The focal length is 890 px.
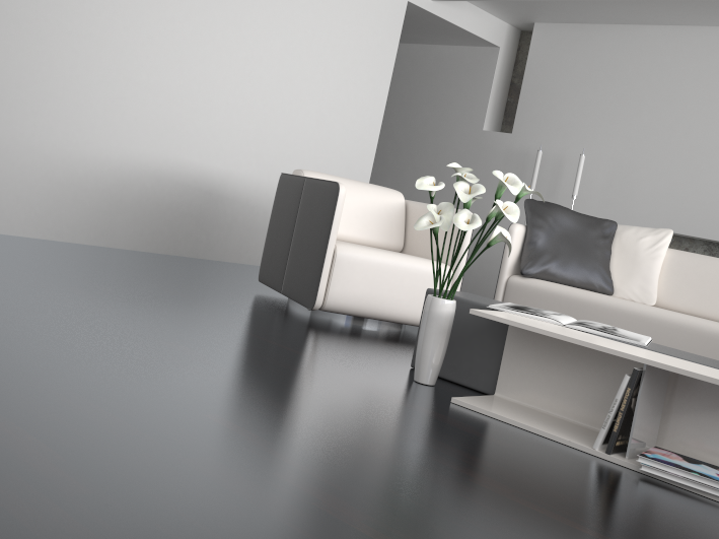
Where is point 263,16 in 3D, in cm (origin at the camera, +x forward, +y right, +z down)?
(594, -66, -172)

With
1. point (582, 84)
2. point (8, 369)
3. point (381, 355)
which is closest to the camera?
point (8, 369)

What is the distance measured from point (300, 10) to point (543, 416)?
4.03 meters

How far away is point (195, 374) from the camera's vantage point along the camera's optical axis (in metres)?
2.61

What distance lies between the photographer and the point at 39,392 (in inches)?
81.6

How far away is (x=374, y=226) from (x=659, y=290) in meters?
1.63

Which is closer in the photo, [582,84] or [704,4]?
[704,4]

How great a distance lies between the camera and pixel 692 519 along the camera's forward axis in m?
2.27

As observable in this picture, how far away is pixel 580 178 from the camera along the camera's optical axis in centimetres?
714

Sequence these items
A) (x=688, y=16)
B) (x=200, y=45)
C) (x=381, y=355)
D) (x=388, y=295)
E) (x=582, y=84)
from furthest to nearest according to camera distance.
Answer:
(x=582, y=84), (x=688, y=16), (x=200, y=45), (x=388, y=295), (x=381, y=355)

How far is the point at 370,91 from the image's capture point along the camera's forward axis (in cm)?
690

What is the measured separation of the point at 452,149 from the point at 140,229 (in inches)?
144

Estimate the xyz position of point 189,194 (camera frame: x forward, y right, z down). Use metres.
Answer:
(5.81, -1.12, -0.49)

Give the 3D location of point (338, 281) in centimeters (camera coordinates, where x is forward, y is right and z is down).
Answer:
(419, -10, 5)

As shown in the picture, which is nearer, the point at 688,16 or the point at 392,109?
the point at 688,16

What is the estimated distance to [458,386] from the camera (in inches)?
133

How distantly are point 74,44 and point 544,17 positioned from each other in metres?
4.28

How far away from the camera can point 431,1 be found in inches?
284

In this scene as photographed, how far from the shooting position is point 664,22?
7009 mm

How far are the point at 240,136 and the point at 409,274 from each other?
2.19 m

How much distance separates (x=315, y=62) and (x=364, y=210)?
6.50ft

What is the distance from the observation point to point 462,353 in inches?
133
